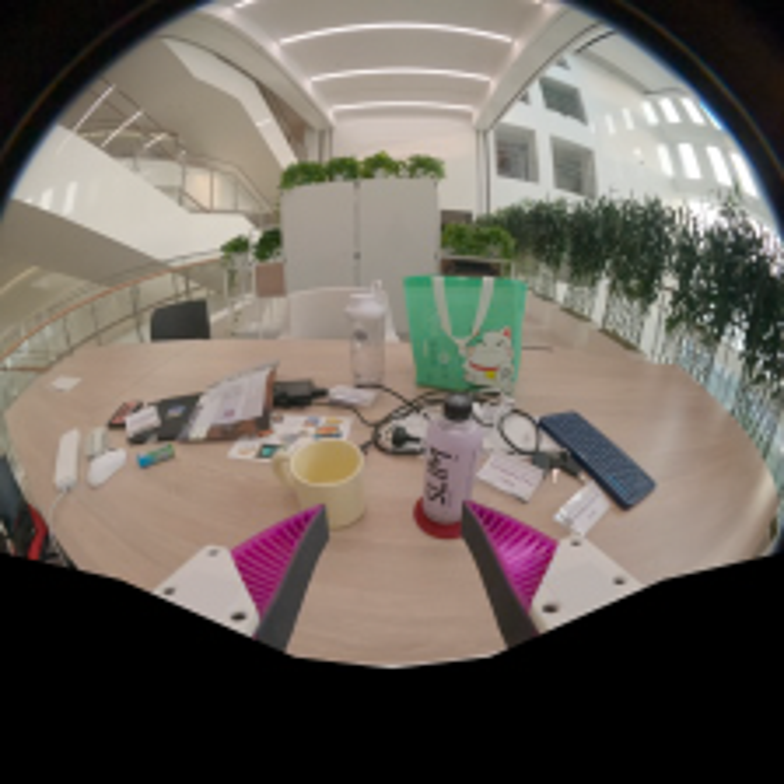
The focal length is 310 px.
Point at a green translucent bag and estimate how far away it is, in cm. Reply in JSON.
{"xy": [460, 334], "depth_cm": 63.0}
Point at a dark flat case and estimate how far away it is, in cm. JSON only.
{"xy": [596, 460], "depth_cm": 44.8}
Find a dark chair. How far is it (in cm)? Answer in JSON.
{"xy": [180, 320], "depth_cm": 146.9}
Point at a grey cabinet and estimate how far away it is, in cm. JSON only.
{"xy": [362, 236], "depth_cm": 251.1}
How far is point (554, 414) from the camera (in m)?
0.588
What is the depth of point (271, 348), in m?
0.990
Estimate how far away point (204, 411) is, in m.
0.579
